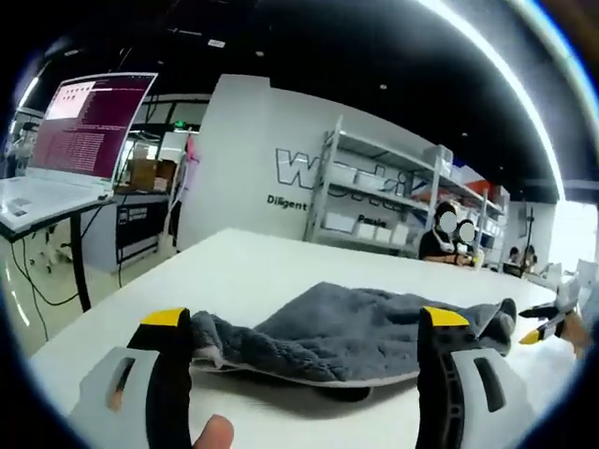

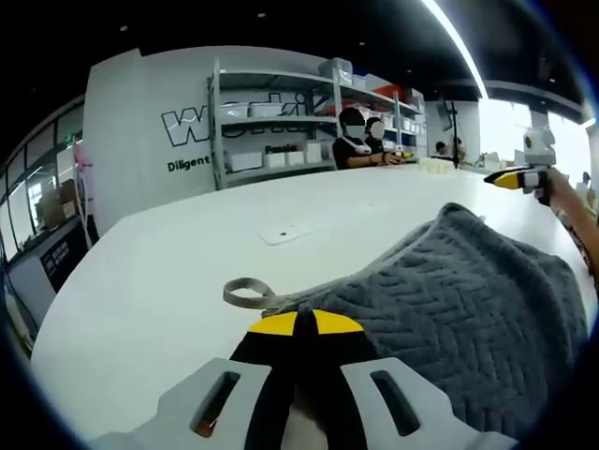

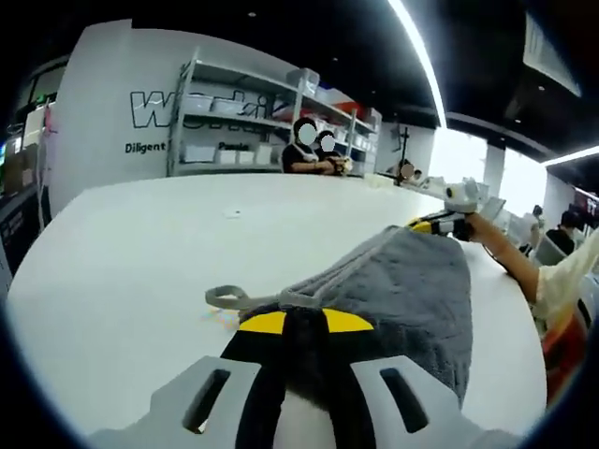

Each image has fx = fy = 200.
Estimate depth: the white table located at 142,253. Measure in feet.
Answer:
Somewhere near 0.6 feet.
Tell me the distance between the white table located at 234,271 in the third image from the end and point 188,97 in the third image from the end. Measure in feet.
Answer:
Straight line: 12.3 feet.
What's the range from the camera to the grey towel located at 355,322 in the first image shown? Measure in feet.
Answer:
Estimated at 0.8 feet.
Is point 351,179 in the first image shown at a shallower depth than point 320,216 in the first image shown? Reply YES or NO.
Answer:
NO
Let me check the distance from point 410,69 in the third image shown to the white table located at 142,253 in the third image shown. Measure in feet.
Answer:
roughly 13.4 feet
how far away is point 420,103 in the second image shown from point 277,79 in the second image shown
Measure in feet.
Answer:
roughly 12.3 feet
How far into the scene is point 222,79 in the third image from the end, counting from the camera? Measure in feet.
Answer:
Depth: 6.9 feet.
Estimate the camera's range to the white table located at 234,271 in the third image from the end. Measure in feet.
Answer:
Maybe 1.4 feet.
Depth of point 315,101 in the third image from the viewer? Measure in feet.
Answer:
The depth is 8.4 feet.
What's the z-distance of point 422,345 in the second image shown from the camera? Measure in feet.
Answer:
Close to 0.3 feet.
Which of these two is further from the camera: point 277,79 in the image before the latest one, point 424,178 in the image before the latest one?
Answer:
I think point 277,79 in the image before the latest one.
